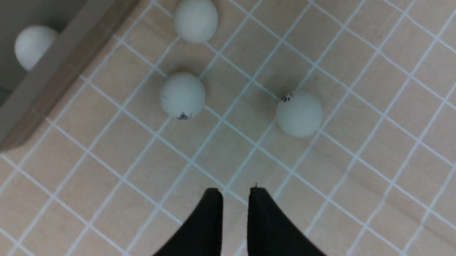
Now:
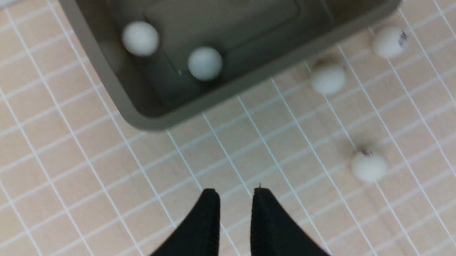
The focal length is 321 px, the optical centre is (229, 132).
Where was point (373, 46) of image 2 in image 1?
out of view
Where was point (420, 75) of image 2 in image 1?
out of view
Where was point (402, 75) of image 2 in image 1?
out of view
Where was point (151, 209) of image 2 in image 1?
out of view
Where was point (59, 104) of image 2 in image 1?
out of view
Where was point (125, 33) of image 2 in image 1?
out of view
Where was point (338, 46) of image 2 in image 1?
out of view
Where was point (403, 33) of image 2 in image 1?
out of view
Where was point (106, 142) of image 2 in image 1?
out of view
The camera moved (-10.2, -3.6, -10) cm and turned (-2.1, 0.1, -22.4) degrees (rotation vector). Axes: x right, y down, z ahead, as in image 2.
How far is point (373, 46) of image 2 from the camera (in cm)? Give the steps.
Match in image 1: out of view, so can't triangulate
Depth by eye ≈ 39.9 cm
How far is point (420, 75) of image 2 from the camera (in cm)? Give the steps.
Match in image 1: out of view, so can't triangulate
Depth by eye ≈ 41.2 cm
